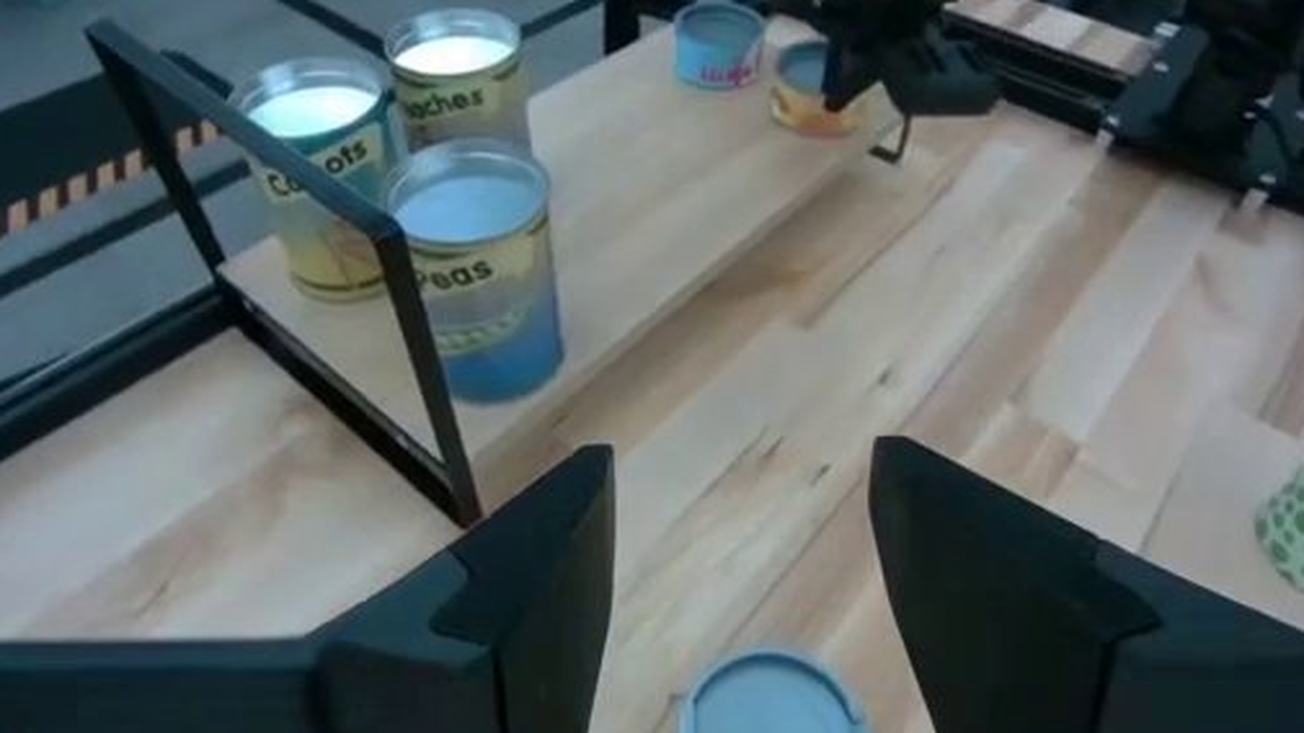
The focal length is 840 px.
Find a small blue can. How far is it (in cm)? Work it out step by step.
Position in the image: (716, 45)
Opposite edges: (675, 46), (763, 46)
Size in pixels = 763 - 675 = 88 px
Physical size ≈ 6.1 cm
Distance = focal length * physical size / size in pixels = 840 * 6.1 / 88 = 58.2 cm
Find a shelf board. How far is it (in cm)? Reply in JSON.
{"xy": [682, 194], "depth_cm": 50.2}
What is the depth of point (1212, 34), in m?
0.567
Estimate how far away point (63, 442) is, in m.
0.421
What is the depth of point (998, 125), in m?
0.650
